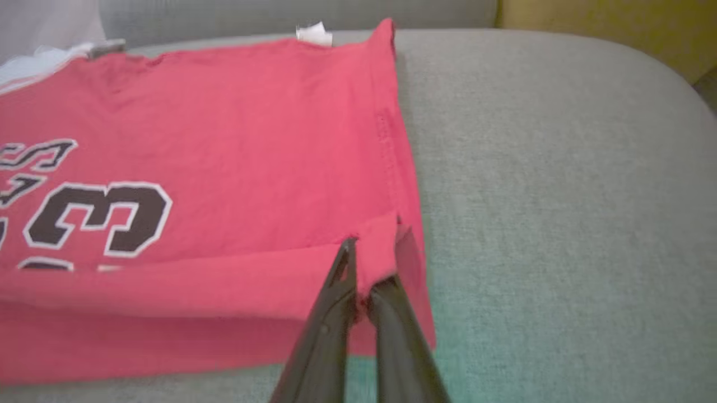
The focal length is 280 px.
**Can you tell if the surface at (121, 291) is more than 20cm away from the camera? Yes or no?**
No.

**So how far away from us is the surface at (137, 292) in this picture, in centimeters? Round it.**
Around 12cm.

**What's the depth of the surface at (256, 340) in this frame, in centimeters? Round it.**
Around 13cm.

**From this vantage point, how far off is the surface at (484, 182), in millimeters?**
Around 167mm.

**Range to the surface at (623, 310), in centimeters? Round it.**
Around 14cm.

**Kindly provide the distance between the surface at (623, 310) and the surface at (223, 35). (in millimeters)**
Around 480mm.

